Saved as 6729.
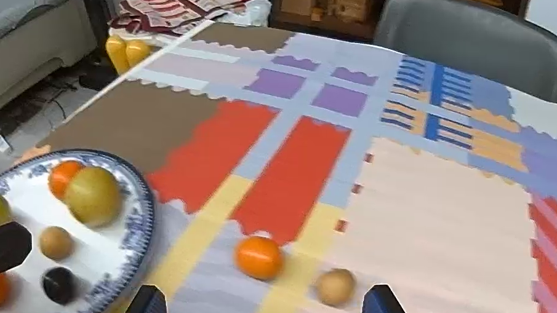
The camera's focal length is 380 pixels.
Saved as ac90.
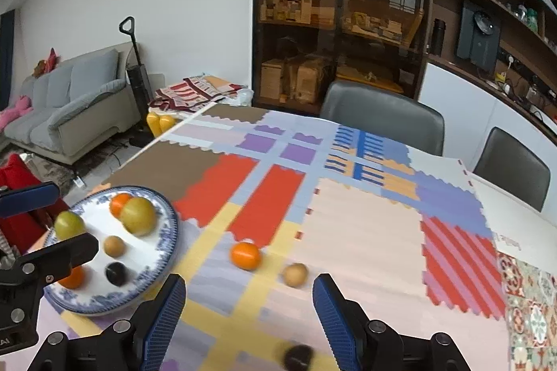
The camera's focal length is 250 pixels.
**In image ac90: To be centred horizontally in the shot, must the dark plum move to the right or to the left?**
Right

